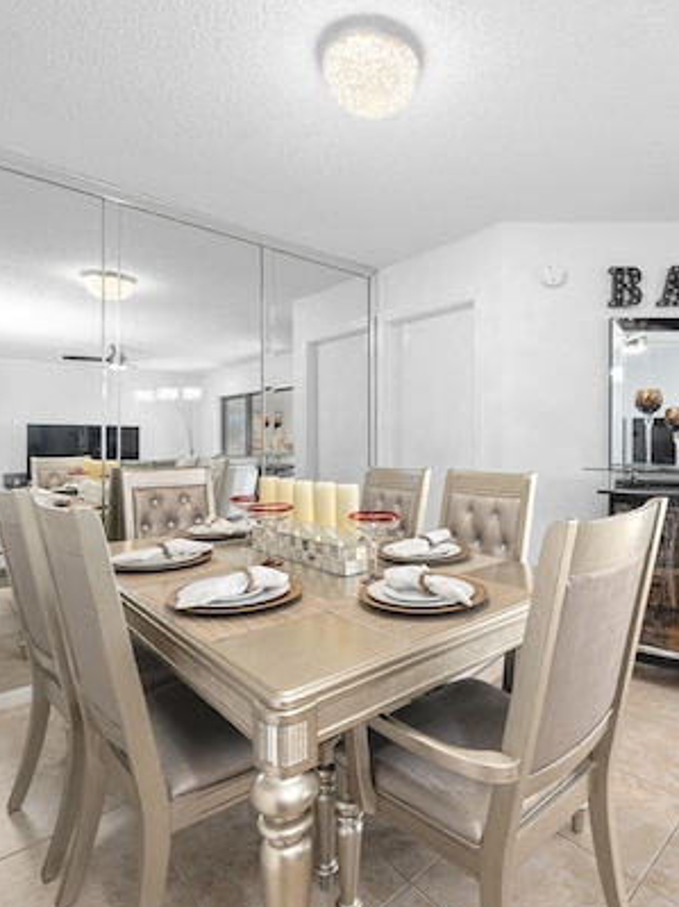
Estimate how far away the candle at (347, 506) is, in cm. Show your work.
Endpoints: (341, 482), (341, 529)
Real size ≈ 14.7 cm
Size in pixels = 529 - 482 = 47 px
Focal length ≈ 540 px
Depth = focal length · real size / size in pixels = 540 · 14.7 / 47 = 168.9 cm
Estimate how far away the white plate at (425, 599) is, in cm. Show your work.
Endpoints: (368, 593), (476, 590)
Real size ≈ 26.3 cm
Size in pixels = √((476 - 368)² + (593 - 590)²) = 108 px
Depth = focal length · real size / size in pixels = 540 · 26.3 / 108 = 131.5 cm
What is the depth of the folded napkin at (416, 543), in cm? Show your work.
Endpoints: (383, 551), (459, 547)
Real size ≈ 25.9 cm
Size in pixels = √((459 - 383)² + (551 - 547)²) = 76 px
Depth = focal length · real size / size in pixels = 540 · 25.9 / 76 = 184.0 cm
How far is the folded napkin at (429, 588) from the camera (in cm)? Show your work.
Endpoints: (383, 578), (475, 591)
Real size ≈ 23.3 cm
Size in pixels = √((475 - 383)² + (591 - 578)²) = 93 px
Depth = focal length · real size / size in pixels = 540 · 23.3 / 93 = 135.3 cm
